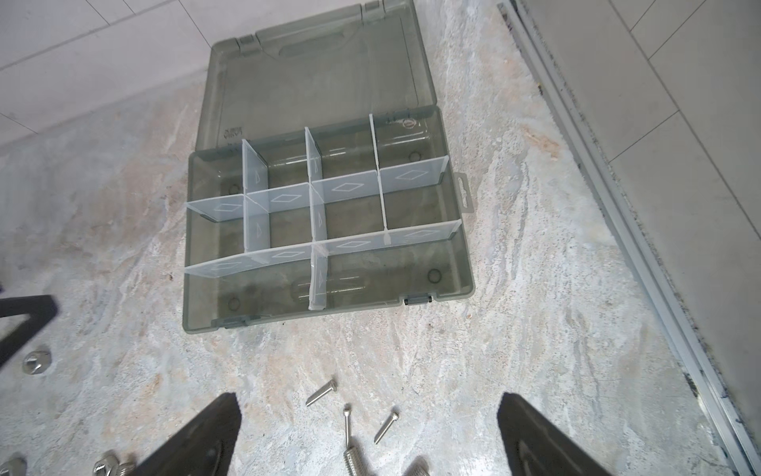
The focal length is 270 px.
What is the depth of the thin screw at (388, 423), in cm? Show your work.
Real size ≈ 3.7 cm
Opposite edges: (376, 443), (396, 412)
Apparent size = √((396 − 376)² + (443 − 412)²) = 37 px
Depth = focal length × real size ÷ apparent size = 270 × 3.7 ÷ 37 = 27.0 cm
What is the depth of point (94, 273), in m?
0.36
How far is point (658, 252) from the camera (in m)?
0.29
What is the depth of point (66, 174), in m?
0.40
